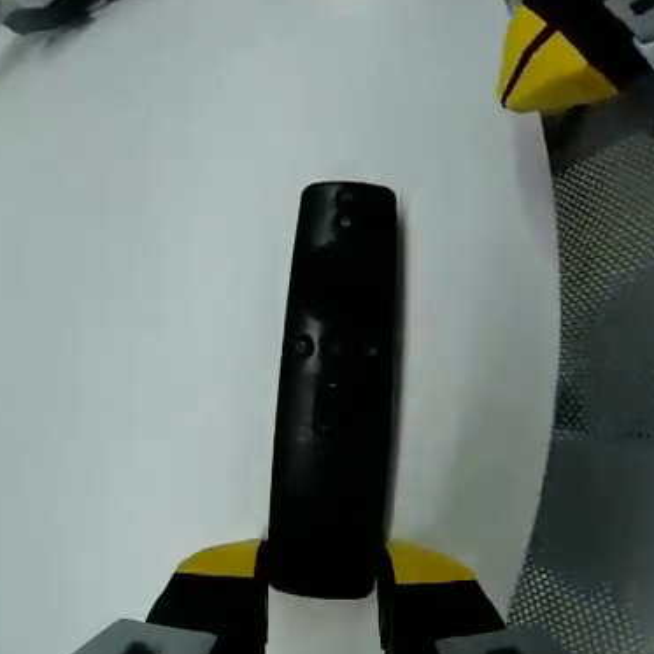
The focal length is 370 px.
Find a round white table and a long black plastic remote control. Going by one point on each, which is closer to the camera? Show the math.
Round white table: pixel (100, 346), depth ≈ 13.7 cm
Long black plastic remote control: pixel (330, 390), depth ≈ 11.2 cm
Comparison: 11.2 < 13.7
Closer: long black plastic remote control
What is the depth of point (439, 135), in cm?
14.9
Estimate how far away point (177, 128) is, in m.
0.157
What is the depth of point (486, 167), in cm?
14.5
